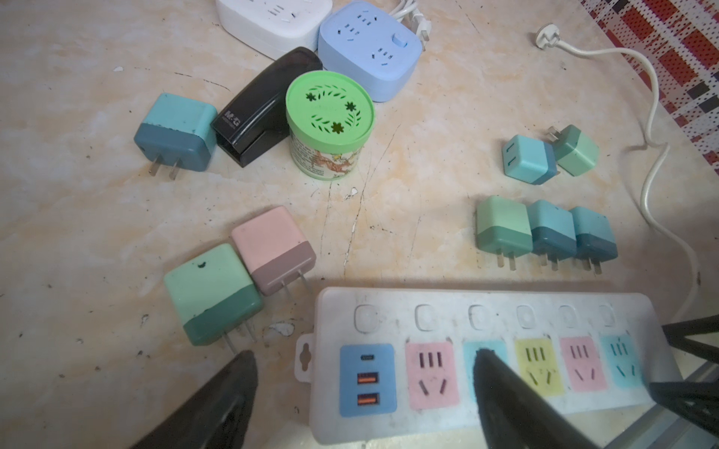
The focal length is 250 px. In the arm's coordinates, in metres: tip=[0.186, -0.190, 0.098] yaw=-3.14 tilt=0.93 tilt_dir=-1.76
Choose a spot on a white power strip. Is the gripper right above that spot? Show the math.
White power strip: pixel (393, 345)
Spot straight below the gripper: (336, 361)
Gap right in the image ≈ 0.036 m
Gap up in the image ≈ 0.008 m
Image right, in the arm's axes = (cos(yaw), sin(yaw)) = (cos(-3.14), sin(-3.14)) = (-1.000, -0.002)
Image up, in the arm's axes = (-sin(yaw), cos(yaw)) = (0.002, -1.000)
Move = gap right * image right + gap up * image up = 0.036 * (-1.000, -0.002) + 0.008 * (0.002, -1.000) = (-0.036, -0.008) m
New position = tip + move = (0.186, -0.190) + (-0.036, -0.008) = (0.150, -0.198) m
Distance to move = sqrt((-0.036)^2 + (-0.008)^2) = 0.037 m
Lined up (within 0.02 m)? 0.037 >= 0.02, so no
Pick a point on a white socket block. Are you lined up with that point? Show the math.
White socket block: pixel (275, 25)
Spot straight below the gripper: (336, 361)
Gap right in the image ≈ -0.070 m
Gap up in the image ≈ 0.265 m
Image right, in the arm's axes = (cos(yaw), sin(yaw)) = (cos(-3.14), sin(-3.14)) = (-1.000, -0.002)
Image up, in the arm's axes = (-sin(yaw), cos(yaw)) = (0.002, -1.000)
Move = gap right * image right + gap up * image up = -0.070 * (-1.000, -0.002) + 0.265 * (0.002, -1.000) = (0.071, -0.265) m
New position = tip + move = (0.186, -0.190) + (0.071, -0.265) = (0.257, -0.455) m
Distance to move = sqrt(0.071^2 + (-0.265)^2) = 0.274 m
Lined up (within 0.02 m)? 0.274 >= 0.02, so no
